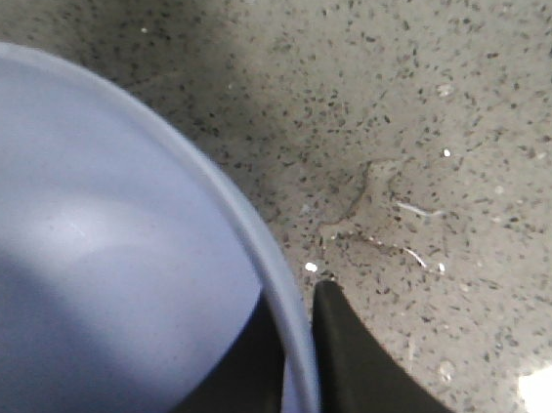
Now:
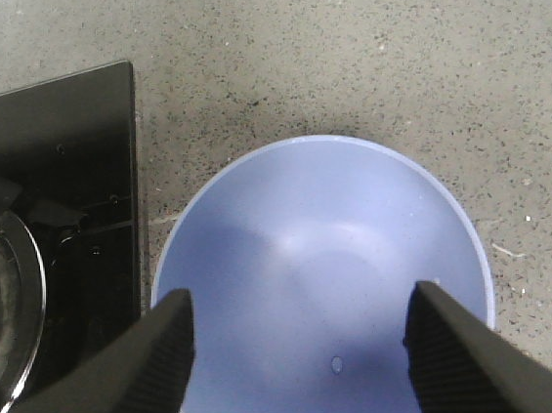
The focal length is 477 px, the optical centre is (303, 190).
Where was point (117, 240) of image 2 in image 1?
out of view
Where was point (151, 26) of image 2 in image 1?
out of view
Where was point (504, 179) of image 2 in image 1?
[410, 88]
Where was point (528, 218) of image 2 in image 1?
[447, 151]
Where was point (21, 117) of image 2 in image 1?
out of view
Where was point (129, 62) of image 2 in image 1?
out of view
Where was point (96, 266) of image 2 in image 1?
out of view
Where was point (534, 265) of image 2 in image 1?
[457, 227]
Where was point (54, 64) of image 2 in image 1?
out of view
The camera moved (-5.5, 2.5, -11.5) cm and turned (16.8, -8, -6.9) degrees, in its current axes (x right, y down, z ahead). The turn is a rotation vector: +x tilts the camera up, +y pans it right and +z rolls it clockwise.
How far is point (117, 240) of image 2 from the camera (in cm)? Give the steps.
In image 1: out of view, so can't triangulate
Depth by eye ≈ 31.4 cm
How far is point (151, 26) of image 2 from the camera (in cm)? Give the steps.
In image 1: out of view, so can't triangulate
Depth by eye ≈ 38.0 cm
